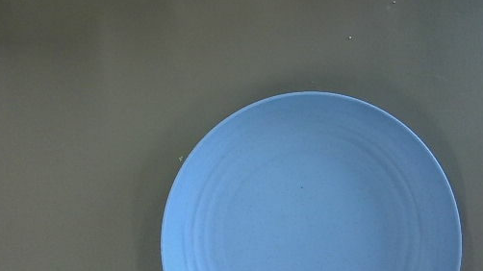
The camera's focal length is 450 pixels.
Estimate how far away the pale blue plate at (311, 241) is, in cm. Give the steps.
Physical span ≈ 22.6 cm
Opposite edges: (163, 224), (459, 224)
Apparent span = 459 - 163 = 296 px
Depth = focal length · physical span / apparent span = 450 · 22.6 / 296 = 34.4 cm
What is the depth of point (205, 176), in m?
0.352
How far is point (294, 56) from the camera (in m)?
0.373
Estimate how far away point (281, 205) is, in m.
0.360
